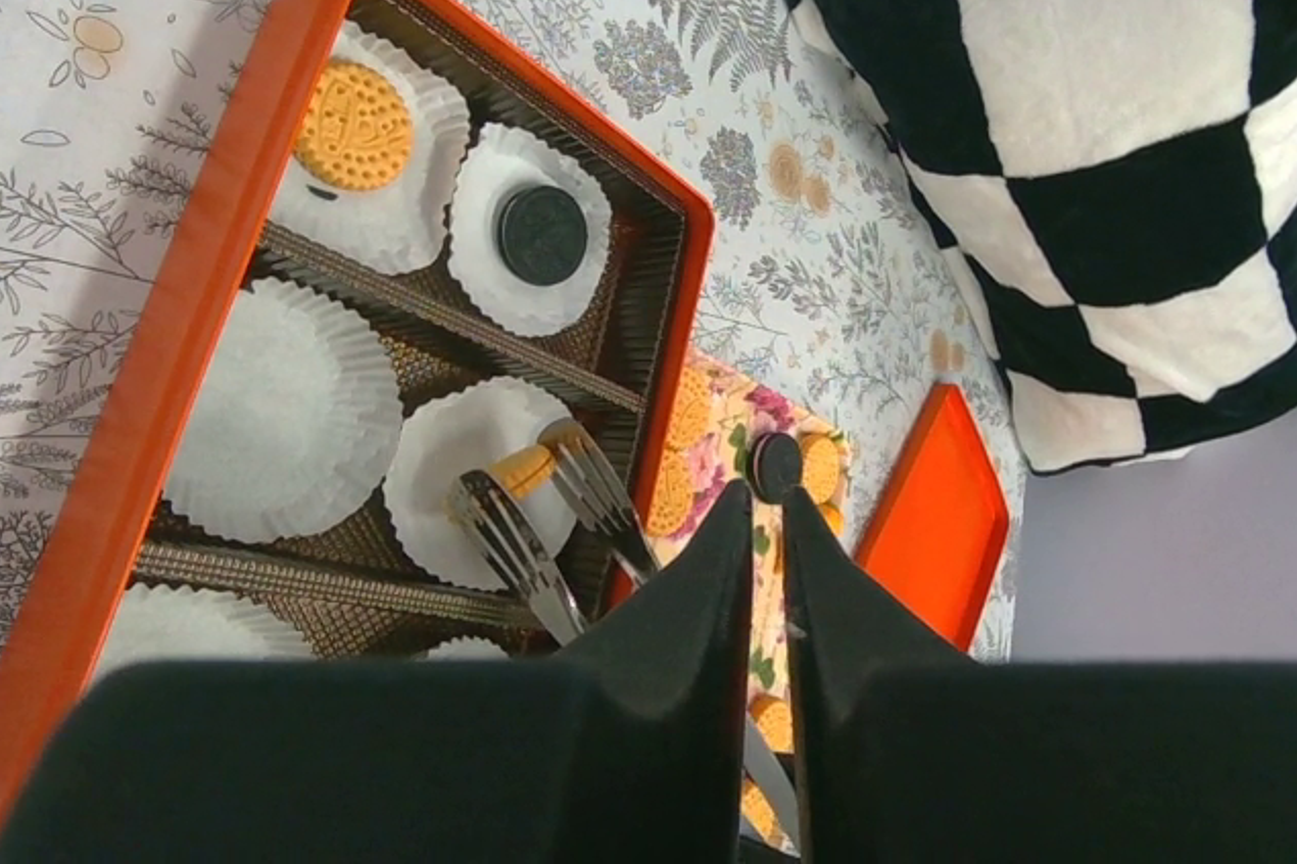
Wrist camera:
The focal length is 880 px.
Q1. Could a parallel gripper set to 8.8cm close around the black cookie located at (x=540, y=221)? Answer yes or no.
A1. Yes

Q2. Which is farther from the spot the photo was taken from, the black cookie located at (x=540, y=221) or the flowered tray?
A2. flowered tray

